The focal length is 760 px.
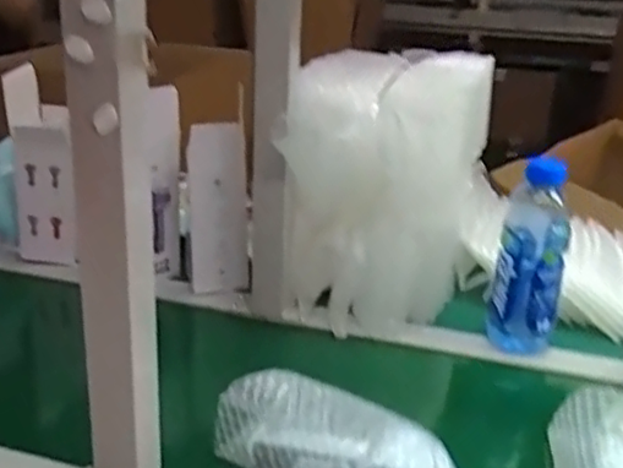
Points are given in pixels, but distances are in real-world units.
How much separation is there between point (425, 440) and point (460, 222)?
391 mm

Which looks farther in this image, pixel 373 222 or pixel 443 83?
pixel 443 83

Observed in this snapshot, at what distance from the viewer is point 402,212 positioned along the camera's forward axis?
0.795 meters

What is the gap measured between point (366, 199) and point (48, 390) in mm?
552

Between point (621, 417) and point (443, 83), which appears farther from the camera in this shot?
point (443, 83)

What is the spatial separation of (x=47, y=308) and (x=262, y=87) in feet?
1.525

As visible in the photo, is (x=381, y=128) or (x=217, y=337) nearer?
(x=381, y=128)

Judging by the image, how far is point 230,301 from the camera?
928 millimetres

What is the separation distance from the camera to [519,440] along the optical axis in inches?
35.14

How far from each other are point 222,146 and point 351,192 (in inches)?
7.05

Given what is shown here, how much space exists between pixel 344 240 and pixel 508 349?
224 millimetres

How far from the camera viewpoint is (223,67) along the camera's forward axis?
1.278 metres

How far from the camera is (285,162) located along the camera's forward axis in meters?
0.794

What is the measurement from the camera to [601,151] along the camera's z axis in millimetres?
1956

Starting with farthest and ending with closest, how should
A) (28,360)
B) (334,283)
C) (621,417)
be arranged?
1. (28,360)
2. (334,283)
3. (621,417)

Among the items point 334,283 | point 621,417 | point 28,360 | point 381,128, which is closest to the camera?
point 621,417

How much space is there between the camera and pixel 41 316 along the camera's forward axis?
3.342 feet

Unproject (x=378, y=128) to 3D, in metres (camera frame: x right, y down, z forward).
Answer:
(0.068, -0.108, 0.780)

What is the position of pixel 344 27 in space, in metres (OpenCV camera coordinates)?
(0.124, -0.777, 2.886)

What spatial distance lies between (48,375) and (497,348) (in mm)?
600

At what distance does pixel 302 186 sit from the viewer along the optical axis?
809mm

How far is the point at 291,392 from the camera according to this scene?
0.639 metres

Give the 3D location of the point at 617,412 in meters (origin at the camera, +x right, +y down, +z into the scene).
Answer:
(0.254, 0.148, 0.645)
